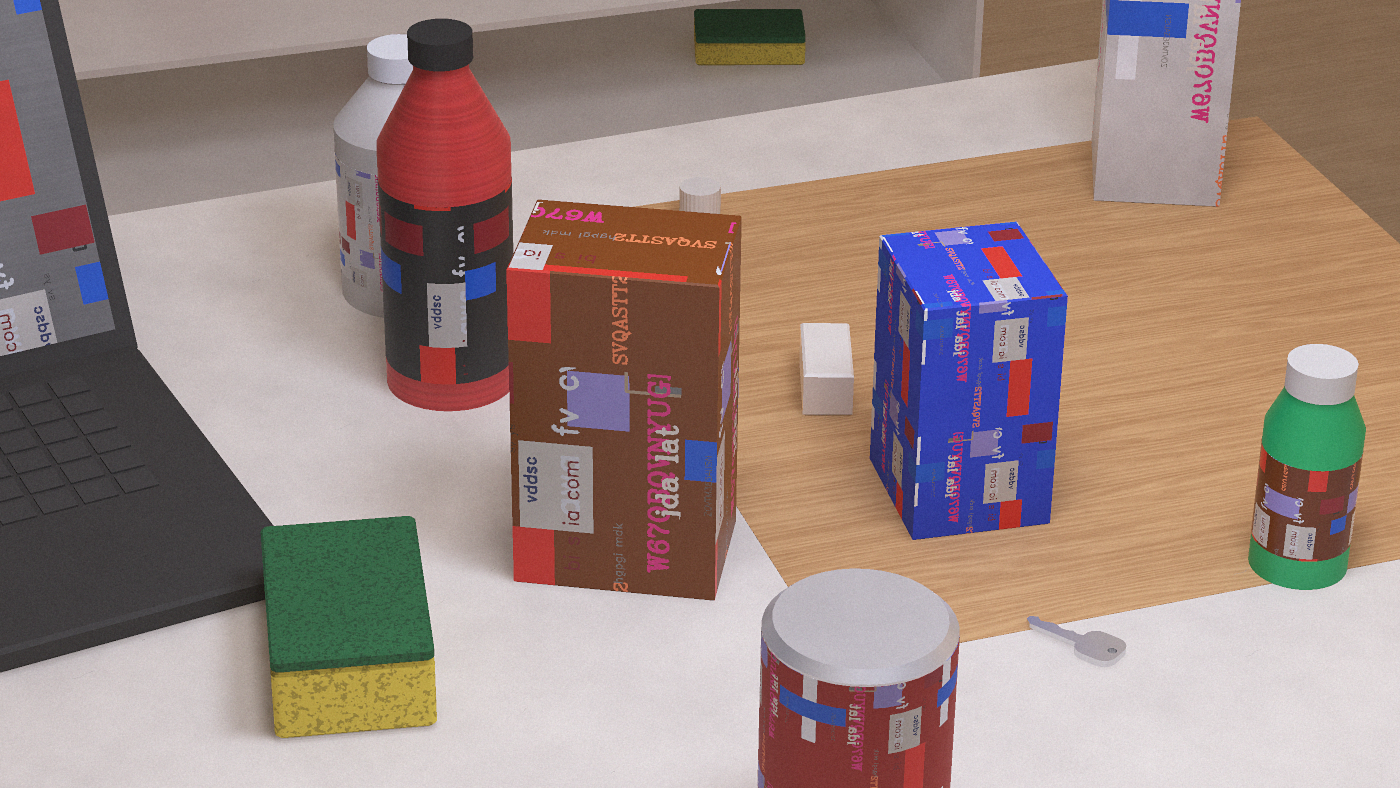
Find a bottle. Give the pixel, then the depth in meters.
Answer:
(445, 229), 1.477 meters

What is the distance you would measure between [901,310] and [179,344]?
0.39 metres

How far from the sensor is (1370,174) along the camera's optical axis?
3.74m

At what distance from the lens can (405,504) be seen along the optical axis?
4.776 ft

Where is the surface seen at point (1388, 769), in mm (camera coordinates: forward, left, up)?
(1292, -279, -152)

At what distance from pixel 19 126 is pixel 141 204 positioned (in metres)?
0.97

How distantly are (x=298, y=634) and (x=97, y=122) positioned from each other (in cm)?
139.5

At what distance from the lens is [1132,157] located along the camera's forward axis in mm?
1708

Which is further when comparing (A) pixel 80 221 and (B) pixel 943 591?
(A) pixel 80 221

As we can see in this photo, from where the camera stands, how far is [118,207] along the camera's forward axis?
248.5cm

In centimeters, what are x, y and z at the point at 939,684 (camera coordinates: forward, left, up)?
(117.4, -8.8, -10.7)

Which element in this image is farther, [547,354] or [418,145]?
[418,145]

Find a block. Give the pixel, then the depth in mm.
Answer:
[826,369], 1518 mm

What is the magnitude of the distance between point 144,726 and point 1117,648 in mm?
409

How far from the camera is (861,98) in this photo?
183.3cm

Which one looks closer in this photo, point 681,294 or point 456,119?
point 681,294

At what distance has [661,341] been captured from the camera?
1328 millimetres

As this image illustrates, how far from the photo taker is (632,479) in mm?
1365

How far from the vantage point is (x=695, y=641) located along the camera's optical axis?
4.477 feet
